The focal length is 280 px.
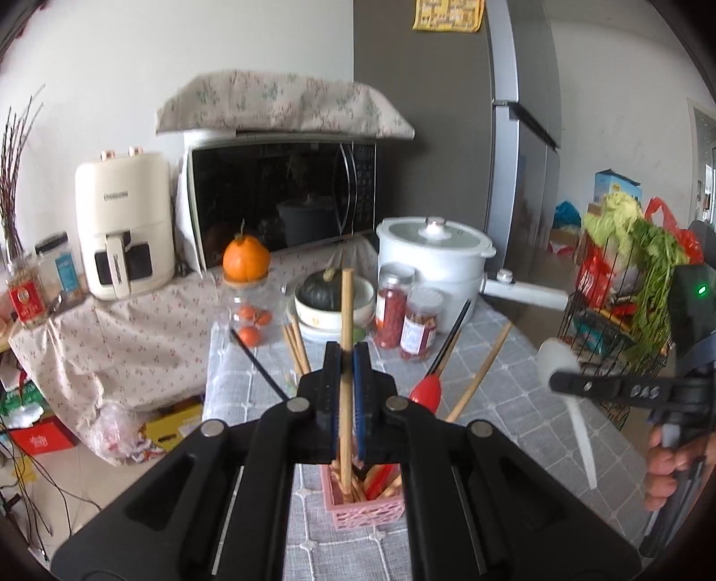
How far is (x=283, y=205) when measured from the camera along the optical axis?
556mm

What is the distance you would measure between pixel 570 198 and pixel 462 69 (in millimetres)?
2308

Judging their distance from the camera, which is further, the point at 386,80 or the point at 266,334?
the point at 386,80

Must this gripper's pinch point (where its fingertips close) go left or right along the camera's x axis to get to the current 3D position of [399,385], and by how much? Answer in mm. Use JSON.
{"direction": "right", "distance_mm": 84}

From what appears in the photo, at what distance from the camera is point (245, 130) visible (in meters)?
0.434

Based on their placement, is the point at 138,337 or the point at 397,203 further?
the point at 397,203

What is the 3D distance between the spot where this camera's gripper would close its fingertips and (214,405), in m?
0.334

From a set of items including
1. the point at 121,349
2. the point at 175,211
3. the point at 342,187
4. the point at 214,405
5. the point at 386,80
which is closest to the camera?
the point at 214,405

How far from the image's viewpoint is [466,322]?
54.1 centimetres

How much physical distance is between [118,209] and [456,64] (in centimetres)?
87.6

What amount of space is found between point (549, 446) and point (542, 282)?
4.213ft

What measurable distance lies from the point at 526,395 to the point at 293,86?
70.1 centimetres

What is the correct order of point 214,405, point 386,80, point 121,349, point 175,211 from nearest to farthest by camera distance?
point 214,405
point 121,349
point 175,211
point 386,80

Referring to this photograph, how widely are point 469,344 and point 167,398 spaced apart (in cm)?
65.6

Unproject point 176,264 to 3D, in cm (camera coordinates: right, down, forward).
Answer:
(-38.2, -3.8, 53.9)

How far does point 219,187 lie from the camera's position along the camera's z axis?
17.76 inches

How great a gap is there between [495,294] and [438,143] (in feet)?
1.500

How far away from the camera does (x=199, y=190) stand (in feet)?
1.401

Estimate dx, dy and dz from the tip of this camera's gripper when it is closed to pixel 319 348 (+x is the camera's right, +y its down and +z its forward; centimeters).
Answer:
(-4.6, 8.5, 34.9)

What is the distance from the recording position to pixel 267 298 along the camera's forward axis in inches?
19.35

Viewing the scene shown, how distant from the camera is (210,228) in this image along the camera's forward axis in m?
0.469

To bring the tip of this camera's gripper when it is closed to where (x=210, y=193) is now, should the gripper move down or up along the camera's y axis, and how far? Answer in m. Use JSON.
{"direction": "up", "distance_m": 0.196}

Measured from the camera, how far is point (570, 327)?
504 millimetres

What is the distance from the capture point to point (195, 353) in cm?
55.5

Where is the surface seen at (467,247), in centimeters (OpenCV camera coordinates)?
(22.0, -6.2, 46.2)

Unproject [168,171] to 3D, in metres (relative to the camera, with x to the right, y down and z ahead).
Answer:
(-0.379, -0.234, 0.464)

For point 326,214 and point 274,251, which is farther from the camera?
point 326,214
